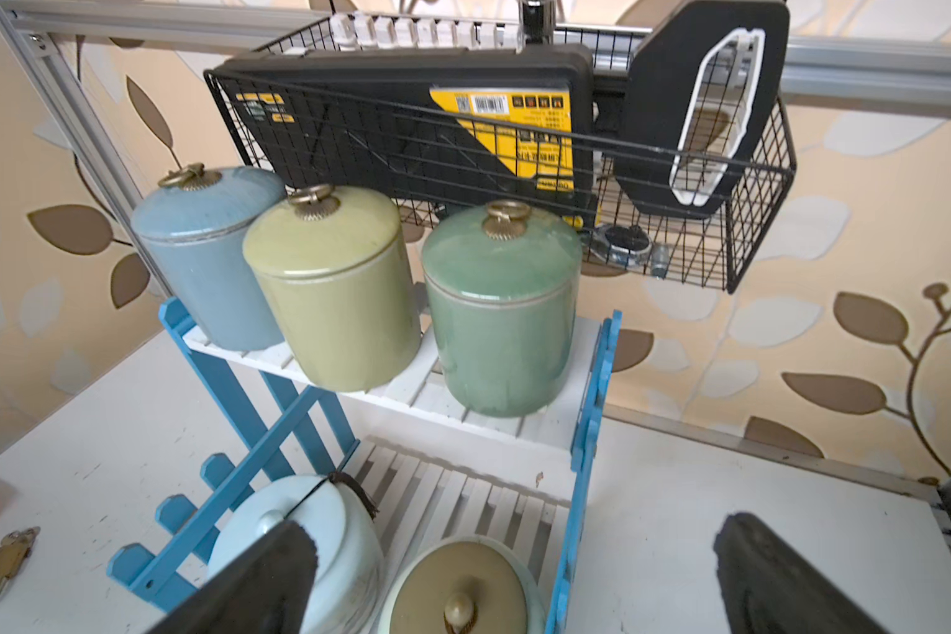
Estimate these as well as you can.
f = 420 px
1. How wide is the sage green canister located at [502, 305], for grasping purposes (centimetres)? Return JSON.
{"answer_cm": 7.2}
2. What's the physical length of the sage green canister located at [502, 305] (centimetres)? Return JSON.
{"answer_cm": 10.9}
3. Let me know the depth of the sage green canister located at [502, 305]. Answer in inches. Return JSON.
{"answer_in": 7.3}
